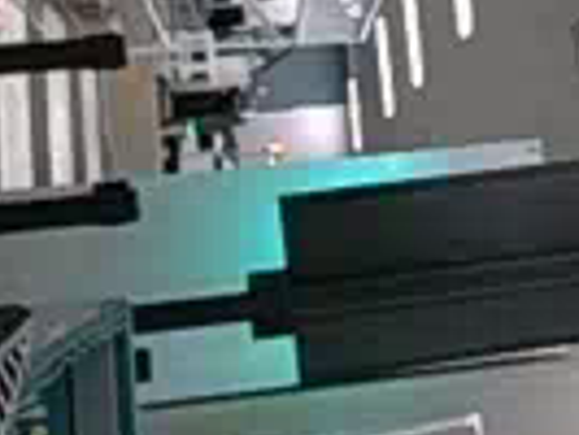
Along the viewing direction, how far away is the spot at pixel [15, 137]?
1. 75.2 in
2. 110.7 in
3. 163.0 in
3

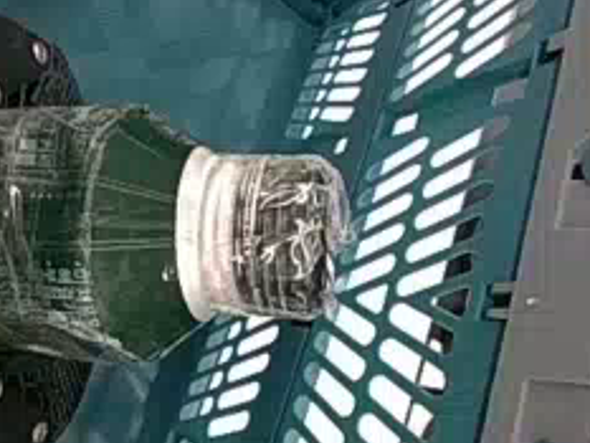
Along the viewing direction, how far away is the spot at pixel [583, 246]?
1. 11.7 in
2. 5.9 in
2

